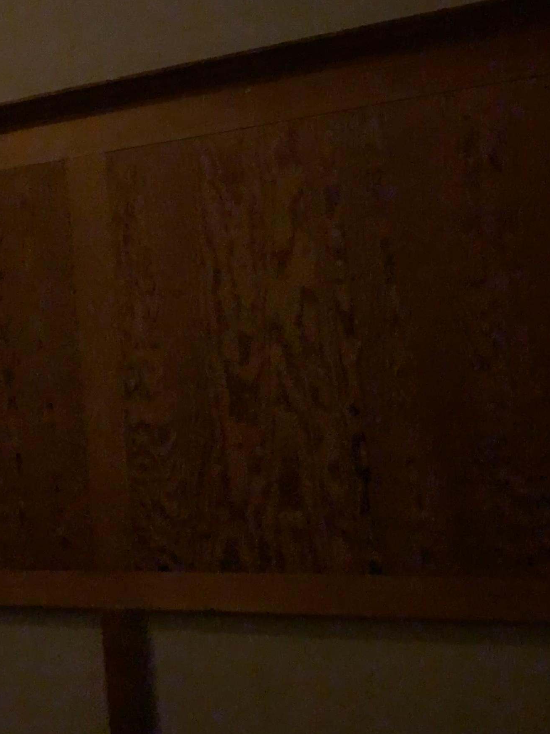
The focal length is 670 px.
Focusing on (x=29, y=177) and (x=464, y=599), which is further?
(x=29, y=177)

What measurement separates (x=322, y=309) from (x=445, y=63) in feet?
2.05

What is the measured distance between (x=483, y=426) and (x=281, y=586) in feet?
2.07

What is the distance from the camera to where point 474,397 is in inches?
60.0

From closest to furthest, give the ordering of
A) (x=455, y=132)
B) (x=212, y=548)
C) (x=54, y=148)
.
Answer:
(x=455, y=132) → (x=212, y=548) → (x=54, y=148)

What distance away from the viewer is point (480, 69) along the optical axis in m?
1.51

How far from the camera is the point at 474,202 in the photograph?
4.98ft

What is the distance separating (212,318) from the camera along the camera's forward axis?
67.2 inches

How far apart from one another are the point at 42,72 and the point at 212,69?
20.4 inches

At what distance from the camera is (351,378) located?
5.27ft

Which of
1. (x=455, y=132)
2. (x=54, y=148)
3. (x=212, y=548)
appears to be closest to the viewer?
(x=455, y=132)

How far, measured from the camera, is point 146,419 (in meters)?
1.77

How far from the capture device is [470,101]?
4.97ft

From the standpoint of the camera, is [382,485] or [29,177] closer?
[382,485]

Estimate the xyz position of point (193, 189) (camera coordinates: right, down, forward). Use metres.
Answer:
(-0.21, -0.45, 1.72)

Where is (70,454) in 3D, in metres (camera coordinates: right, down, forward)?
(-0.55, 0.24, 1.83)

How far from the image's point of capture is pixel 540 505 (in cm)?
149

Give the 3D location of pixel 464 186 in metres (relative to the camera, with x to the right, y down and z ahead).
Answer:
(0.43, -0.41, 1.52)

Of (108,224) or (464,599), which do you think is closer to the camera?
(464,599)

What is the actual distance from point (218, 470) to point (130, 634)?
527 millimetres

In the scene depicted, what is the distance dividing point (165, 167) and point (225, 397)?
0.61 meters

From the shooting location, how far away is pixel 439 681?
1.59m

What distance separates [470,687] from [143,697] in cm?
85
